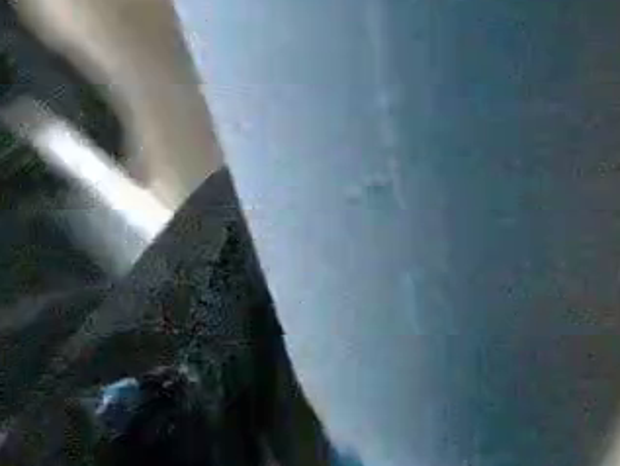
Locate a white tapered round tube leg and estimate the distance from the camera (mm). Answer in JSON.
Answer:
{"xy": [444, 69], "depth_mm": 43}

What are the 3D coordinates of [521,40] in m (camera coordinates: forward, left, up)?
(0.041, -0.012, 0.011)

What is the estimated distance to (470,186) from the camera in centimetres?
4.9

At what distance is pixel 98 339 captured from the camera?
0.073 meters

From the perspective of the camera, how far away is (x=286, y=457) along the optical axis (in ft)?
0.284

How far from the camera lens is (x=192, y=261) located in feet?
0.267

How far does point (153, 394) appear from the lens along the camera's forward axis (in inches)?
2.68

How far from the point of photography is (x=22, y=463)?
65 mm

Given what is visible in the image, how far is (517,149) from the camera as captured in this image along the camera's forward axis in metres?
0.047

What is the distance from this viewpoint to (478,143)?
47 millimetres

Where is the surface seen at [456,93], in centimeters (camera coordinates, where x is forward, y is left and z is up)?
(4.4, -0.9, 0.8)
